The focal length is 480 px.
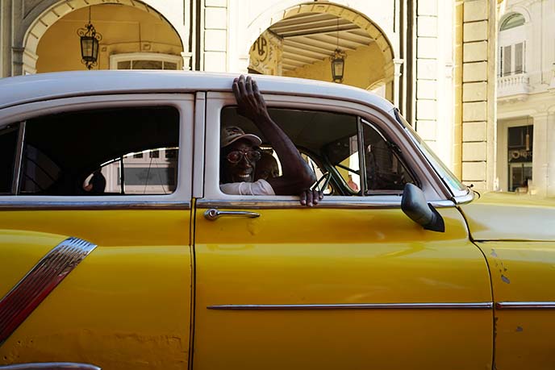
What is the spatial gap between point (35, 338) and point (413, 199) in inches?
54.5

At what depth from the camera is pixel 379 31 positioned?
27.6 feet

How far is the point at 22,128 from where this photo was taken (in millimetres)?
1911

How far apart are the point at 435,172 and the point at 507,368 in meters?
0.79

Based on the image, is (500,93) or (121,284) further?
(500,93)

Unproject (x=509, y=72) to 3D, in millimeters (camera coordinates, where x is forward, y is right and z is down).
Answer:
(24266, 11690, -5692)

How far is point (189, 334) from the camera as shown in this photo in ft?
5.51

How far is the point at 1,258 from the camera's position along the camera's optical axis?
1598mm

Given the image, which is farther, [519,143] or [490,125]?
[519,143]

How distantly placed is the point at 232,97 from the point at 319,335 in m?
0.99

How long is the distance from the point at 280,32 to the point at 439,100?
4.98 meters

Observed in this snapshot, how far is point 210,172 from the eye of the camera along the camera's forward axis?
192cm

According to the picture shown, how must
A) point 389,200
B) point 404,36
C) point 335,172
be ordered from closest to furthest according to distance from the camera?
point 389,200
point 335,172
point 404,36

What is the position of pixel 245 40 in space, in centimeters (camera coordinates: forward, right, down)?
(801, -53, -240)

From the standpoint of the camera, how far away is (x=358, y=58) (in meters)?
12.9

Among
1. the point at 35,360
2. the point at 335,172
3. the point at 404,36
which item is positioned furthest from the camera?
the point at 404,36

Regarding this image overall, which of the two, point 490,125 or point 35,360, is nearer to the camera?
point 35,360

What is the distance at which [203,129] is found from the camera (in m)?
1.93

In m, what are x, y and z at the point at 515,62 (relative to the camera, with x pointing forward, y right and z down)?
(23.97, 11.87, -6.10)

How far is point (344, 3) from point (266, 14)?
133 centimetres

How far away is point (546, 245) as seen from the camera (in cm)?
187

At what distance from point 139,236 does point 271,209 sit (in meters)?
0.52

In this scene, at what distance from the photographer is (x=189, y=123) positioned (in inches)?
76.4
